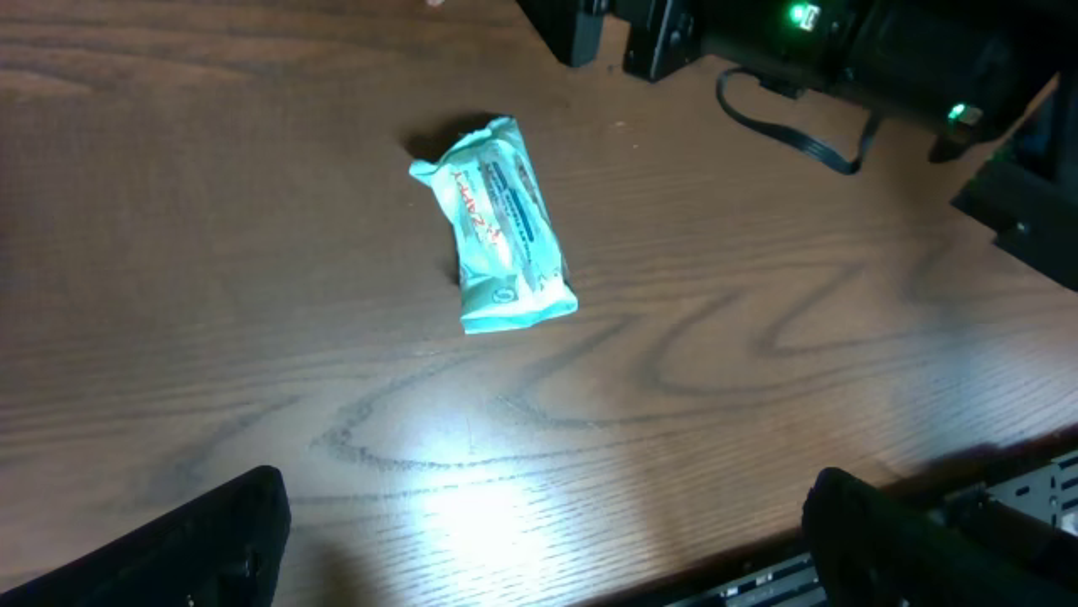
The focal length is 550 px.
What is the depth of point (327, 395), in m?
0.332
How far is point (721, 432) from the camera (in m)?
0.408
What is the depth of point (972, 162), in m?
0.442
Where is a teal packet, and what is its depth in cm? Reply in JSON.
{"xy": [480, 179], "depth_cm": 30.0}
